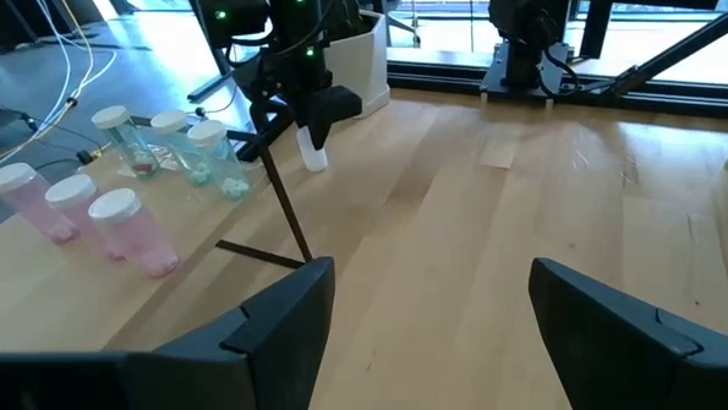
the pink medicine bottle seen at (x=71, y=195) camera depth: 251 millimeters
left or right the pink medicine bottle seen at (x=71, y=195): Left
